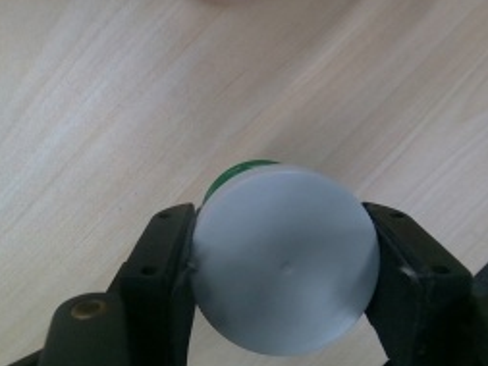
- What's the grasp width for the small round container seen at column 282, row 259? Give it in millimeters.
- Best guess: 40 mm.
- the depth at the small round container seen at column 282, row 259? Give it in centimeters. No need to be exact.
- Maybe 9 cm.
